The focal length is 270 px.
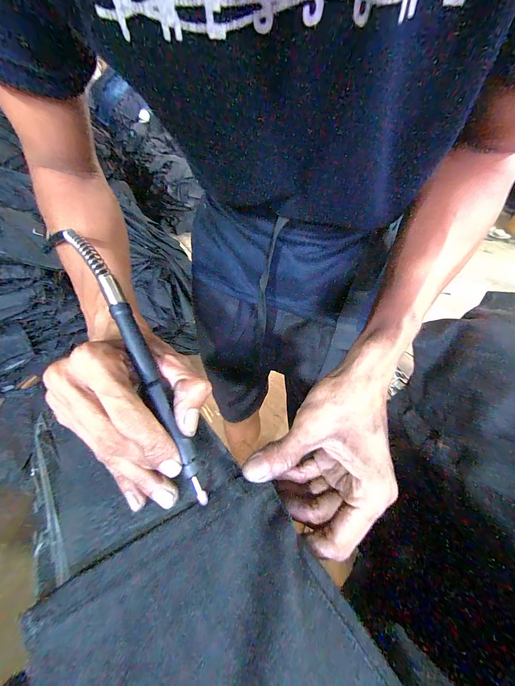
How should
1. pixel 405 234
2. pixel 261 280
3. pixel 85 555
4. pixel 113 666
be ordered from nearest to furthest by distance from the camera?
pixel 113 666
pixel 85 555
pixel 405 234
pixel 261 280

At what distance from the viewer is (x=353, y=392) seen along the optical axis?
19.4cm

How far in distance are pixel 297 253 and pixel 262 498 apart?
282mm

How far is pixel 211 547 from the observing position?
16.9 cm

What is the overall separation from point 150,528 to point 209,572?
0.045 m

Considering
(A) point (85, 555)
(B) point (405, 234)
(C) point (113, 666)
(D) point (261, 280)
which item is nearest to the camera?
(C) point (113, 666)

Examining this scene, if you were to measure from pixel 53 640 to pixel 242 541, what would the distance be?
10.3 centimetres

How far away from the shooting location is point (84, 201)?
0.972 feet

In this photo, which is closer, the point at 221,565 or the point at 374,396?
the point at 221,565

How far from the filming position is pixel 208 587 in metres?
0.157

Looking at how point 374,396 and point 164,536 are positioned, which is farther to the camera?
point 374,396

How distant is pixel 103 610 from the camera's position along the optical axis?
0.147m

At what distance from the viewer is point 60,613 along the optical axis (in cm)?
14.5

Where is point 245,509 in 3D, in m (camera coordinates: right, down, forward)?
(-0.008, 0.112, 0.183)

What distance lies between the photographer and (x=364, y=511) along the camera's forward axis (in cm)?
17.3

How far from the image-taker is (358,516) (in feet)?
0.569

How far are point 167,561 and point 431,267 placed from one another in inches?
11.30

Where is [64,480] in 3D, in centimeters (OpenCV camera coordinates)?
(-14.0, 10.0, 19.8)

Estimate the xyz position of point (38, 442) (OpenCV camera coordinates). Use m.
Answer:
(-0.175, 0.080, 0.218)

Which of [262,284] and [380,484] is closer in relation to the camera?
[380,484]

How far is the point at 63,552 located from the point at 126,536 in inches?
1.47

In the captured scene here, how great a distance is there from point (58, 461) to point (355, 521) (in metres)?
0.217

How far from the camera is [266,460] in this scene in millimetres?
199
